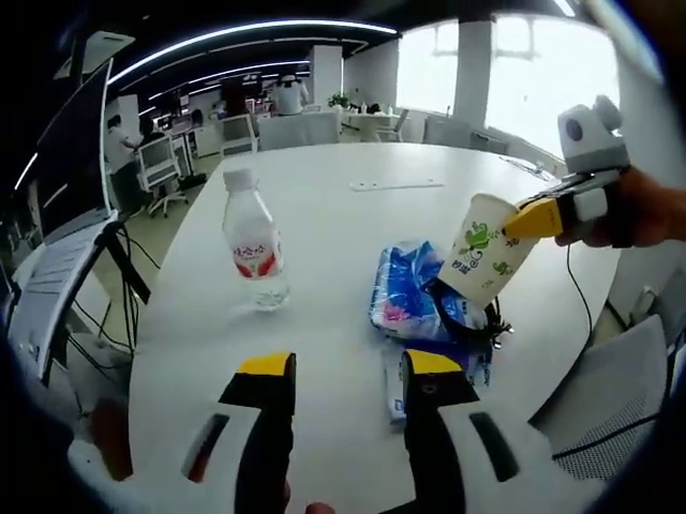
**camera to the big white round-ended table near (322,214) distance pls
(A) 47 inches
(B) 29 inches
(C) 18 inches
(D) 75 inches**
(C)

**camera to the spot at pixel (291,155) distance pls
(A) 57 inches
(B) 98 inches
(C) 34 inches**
(C)

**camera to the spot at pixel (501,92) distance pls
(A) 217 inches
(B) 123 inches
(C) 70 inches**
(C)

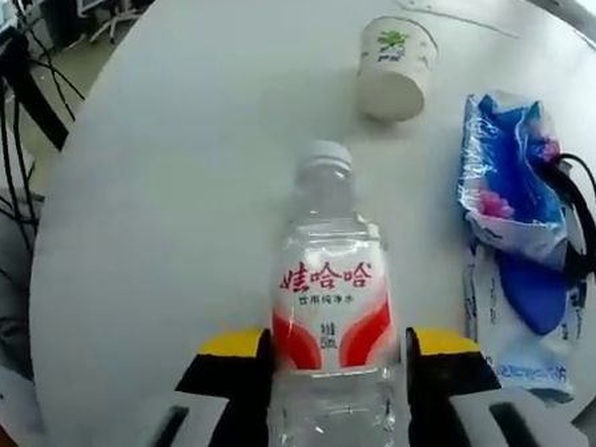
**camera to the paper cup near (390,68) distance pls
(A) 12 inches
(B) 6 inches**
(B)

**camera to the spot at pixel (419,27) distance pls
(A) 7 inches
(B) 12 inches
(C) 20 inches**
(A)

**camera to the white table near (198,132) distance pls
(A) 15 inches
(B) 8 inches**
(B)

